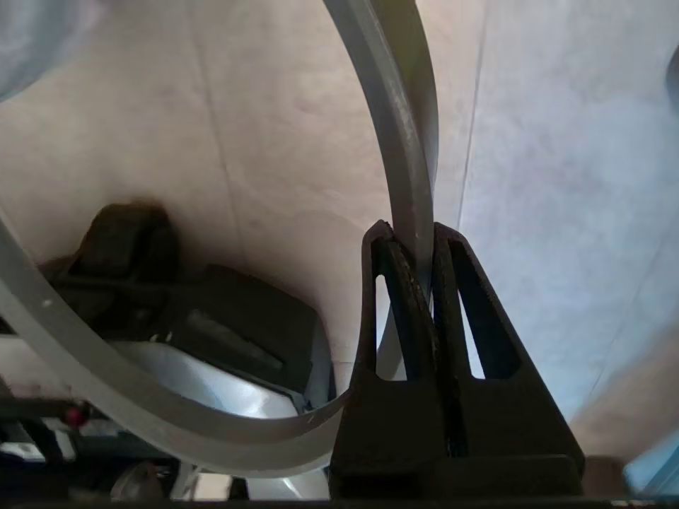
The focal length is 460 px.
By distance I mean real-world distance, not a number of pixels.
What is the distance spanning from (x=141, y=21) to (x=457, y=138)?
14.56 inches

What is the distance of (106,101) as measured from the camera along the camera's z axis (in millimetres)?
553

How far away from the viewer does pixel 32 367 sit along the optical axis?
1.502 ft

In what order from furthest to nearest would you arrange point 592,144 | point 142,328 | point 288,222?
point 288,222 → point 592,144 → point 142,328

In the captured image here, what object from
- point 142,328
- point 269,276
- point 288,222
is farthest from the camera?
point 269,276

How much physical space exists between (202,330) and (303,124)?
0.265 meters

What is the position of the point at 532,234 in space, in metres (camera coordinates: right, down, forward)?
(0.278, -0.029, 0.619)

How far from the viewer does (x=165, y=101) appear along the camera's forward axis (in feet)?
1.796

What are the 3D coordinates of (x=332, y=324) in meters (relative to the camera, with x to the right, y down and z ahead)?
(-0.009, 0.116, 0.756)

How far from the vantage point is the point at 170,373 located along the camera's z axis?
448 mm

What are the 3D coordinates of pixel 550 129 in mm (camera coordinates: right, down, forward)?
(258, -153, 523)

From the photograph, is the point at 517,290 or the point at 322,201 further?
the point at 517,290

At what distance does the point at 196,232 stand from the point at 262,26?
11.79 inches

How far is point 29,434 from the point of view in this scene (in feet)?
1.668

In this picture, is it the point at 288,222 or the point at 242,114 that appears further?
the point at 288,222

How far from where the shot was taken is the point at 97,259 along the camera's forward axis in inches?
21.32

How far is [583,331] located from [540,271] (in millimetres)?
170

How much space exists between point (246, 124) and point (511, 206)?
0.359 meters

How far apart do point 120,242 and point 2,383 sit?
0.179 m

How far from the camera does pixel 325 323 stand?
0.758 metres

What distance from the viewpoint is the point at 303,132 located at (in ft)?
1.828

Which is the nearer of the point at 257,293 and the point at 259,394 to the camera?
the point at 259,394

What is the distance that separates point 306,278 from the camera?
2.299ft
